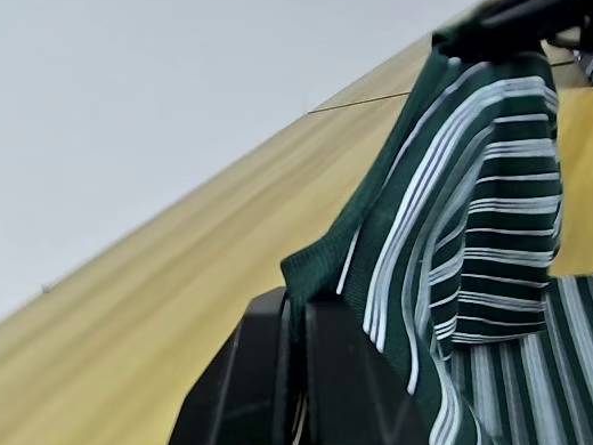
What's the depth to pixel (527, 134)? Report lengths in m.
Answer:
0.179 m
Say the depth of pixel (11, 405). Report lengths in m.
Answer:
0.406 m
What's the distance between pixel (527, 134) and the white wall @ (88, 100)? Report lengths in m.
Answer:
0.716 m
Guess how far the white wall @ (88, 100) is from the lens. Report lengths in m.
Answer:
0.661 m
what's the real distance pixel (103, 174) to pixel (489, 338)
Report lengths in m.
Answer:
0.723 m
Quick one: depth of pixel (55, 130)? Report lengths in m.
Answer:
0.631 m
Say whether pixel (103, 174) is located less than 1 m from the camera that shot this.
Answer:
yes
